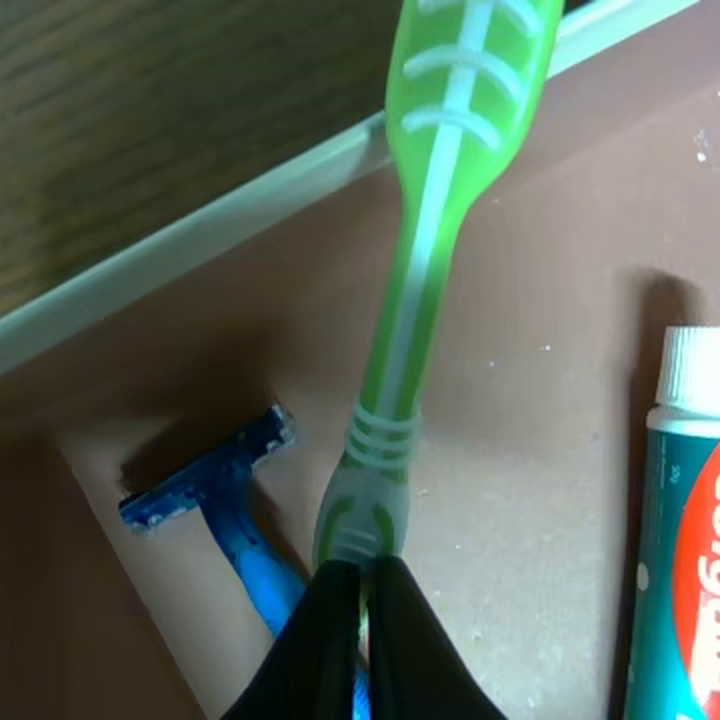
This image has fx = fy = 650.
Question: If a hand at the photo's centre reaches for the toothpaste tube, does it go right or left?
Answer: right

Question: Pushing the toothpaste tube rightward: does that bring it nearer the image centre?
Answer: no

